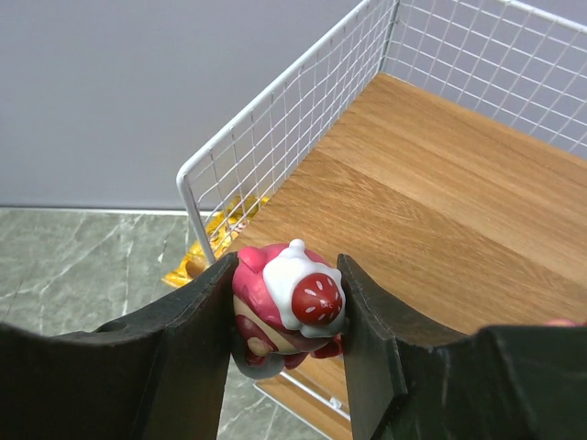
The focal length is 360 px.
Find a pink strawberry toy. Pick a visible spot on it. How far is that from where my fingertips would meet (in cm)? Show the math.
Where the fingertips would meet: at (287, 263), depth: about 14.9 cm
Pink strawberry toy: at (290, 300), depth: about 10.9 cm
Ahead = object depth - fingertip depth = 10.9 - 14.9 = -4.0 cm
Right of the fingertips: about 0.2 cm
Down from the fingertips: about 0.6 cm
Distance = sqrt(ahead^2 + right^2 + down^2) = sqrt((-4.0)^2 + 0.2^2 + 0.6^2) = 4.0 cm
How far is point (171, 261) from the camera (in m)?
0.624
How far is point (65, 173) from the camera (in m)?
0.595
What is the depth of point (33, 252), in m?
0.622
